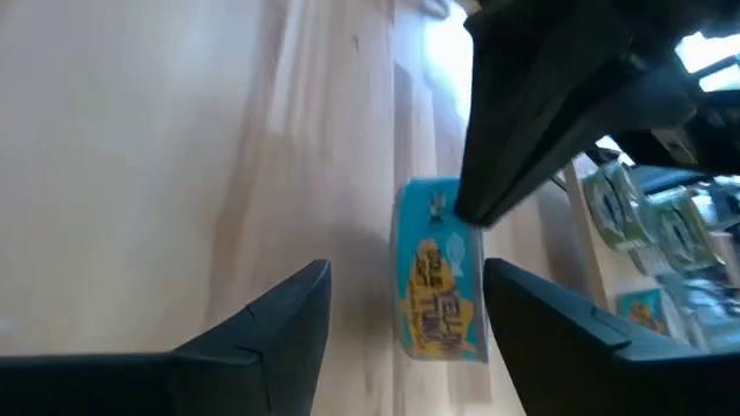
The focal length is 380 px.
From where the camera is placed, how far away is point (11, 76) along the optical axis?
12.1 centimetres

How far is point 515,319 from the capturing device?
0.086 metres

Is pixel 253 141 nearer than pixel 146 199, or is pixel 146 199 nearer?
pixel 146 199

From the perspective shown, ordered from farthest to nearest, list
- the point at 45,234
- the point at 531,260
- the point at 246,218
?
the point at 531,260 > the point at 246,218 > the point at 45,234

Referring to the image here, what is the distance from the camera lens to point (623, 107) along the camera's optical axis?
0.126m

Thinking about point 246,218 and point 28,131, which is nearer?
point 28,131

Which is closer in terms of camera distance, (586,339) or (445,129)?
(586,339)

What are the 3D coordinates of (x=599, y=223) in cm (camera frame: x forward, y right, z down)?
(34.5, 21.2, 1.4)

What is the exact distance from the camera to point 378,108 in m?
0.251

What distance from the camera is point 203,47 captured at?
173 mm

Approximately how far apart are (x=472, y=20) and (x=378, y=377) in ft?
0.527

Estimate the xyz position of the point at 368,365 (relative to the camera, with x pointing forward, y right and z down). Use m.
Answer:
(0.179, 0.000, 0.074)

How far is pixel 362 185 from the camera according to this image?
21.6 centimetres

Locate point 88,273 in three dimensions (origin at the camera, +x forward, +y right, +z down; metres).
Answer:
(0.117, -0.087, 0.020)

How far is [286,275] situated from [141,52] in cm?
10.7

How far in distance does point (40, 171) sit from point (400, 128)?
0.193m

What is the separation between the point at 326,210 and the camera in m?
0.192

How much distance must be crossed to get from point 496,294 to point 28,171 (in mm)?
140

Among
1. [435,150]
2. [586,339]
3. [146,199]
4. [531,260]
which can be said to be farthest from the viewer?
[531,260]

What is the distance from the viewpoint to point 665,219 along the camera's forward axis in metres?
0.386

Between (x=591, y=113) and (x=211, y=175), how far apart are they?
14.3 centimetres

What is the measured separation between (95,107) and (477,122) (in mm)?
136

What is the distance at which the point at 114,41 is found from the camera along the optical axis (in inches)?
5.75
